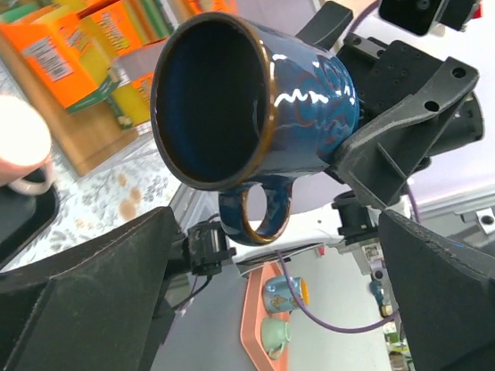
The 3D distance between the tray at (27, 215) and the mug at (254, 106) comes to 40.0 cm.
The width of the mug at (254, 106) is 7.8 cm.
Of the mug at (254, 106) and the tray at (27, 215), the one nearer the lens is the mug.
